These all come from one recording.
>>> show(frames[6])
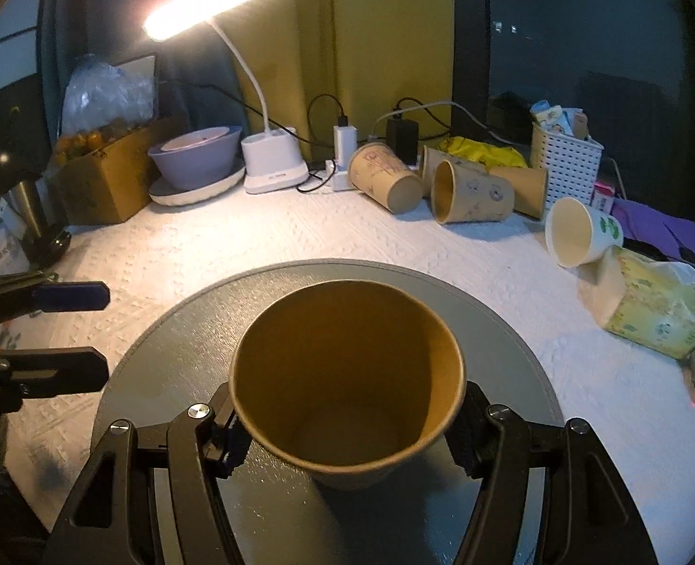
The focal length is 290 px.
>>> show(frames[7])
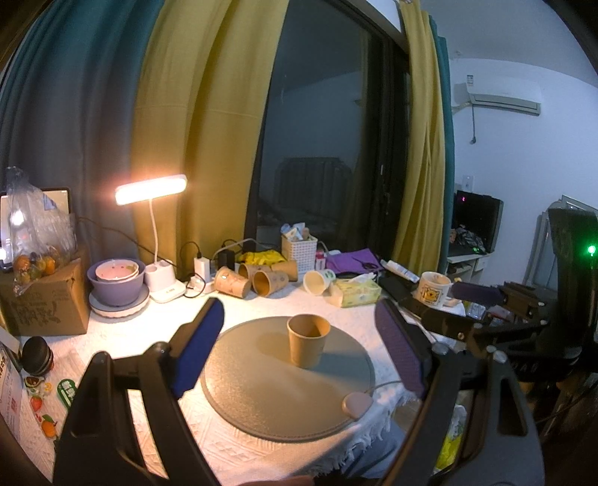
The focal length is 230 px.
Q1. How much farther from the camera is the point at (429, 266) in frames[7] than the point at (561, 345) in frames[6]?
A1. 0.989 meters

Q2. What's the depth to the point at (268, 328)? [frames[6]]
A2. 0.102 meters

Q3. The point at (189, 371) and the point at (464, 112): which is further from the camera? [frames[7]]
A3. the point at (464, 112)

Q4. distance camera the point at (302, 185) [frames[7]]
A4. 0.991 meters

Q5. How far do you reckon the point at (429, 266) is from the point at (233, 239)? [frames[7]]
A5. 1.081 meters

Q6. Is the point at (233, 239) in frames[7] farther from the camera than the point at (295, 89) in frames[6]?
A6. yes

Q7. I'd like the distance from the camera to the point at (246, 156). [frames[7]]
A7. 0.606 meters

